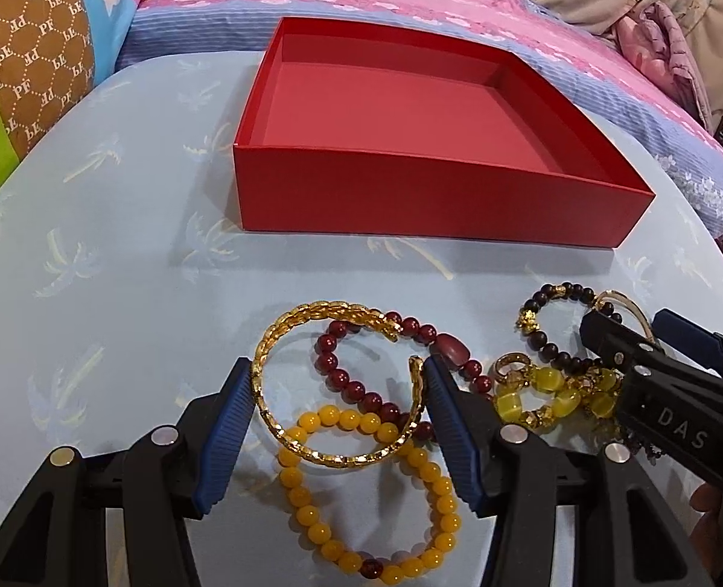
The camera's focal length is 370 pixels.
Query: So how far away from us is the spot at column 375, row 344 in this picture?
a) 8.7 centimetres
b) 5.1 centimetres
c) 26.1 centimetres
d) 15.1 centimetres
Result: d)
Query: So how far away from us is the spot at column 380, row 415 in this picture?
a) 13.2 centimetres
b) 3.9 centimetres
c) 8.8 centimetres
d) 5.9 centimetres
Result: a)
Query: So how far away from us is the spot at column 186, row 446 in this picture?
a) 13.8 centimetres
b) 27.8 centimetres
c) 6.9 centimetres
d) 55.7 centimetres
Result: c)
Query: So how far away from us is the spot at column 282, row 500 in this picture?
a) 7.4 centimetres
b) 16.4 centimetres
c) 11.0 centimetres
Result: c)
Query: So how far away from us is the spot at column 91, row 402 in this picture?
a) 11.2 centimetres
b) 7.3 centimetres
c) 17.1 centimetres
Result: a)
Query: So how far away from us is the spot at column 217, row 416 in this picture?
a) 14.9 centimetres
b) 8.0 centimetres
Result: b)
